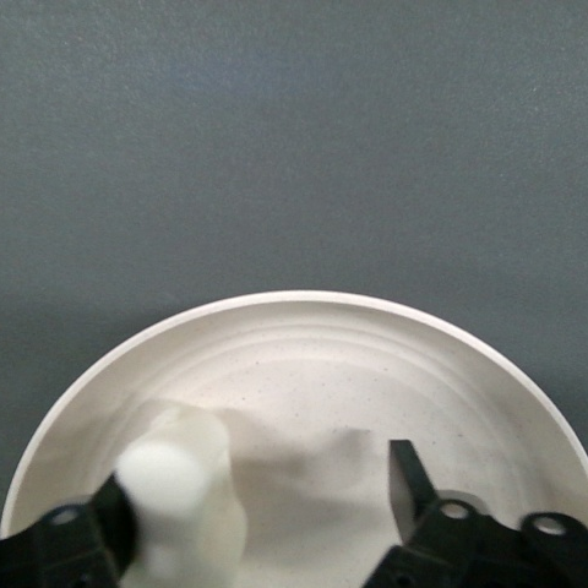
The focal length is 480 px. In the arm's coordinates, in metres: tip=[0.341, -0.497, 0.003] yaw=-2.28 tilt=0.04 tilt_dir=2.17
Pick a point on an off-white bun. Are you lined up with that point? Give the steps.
Off-white bun: pixel (181, 496)
Where the gripper would land: (277, 465)
Error right in the picture ≈ -0.022 m
Error up in the picture ≈ 0.012 m (measured parallel to the ground, though from here the point appears below the landing spot)
Picture right, in the arm's axes = (cos(yaw), sin(yaw)) = (cos(-2.28), sin(-2.28)) = (-0.651, -0.759)
Picture up, in the arm's axes = (-sin(yaw), cos(yaw)) = (0.759, -0.651)
Move = error right × picture right + error up × picture up = -0.022 × (-0.651, -0.759) + 0.012 × (0.759, -0.651) = (0.023, 0.009) m
Goal = tip + move = (0.341, -0.497) + (0.023, 0.009) = (0.364, -0.488) m
Distance to move = √(0.023² + 0.009²) = 0.025 m
Lined up (within 0.02 m)? 0.025 ≥ 0.02, so no
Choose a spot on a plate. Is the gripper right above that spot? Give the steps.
Plate: pixel (314, 309)
Where the gripper would land: (277, 465)
Error right in the picture ≈ 0.014 m
Error up in the picture ≈ 0.058 m
Picture right, in the arm's axes = (cos(yaw), sin(yaw)) = (cos(-2.28), sin(-2.28)) = (-0.651, -0.759)
Picture up, in the arm's axes = (-sin(yaw), cos(yaw)) = (0.759, -0.651)
Move = error right × picture right + error up × picture up = 0.014 × (-0.651, -0.759) + 0.058 × (0.759, -0.651) = (0.035, -0.048) m
Goal = tip + move = (0.341, -0.497) + (0.035, -0.048) = (0.376, -0.545) m
Distance to move = √(0.035² + (-0.048)²) = 0.059 m
Lined up (within 0.02 m)? 0.059 ≥ 0.02, so no
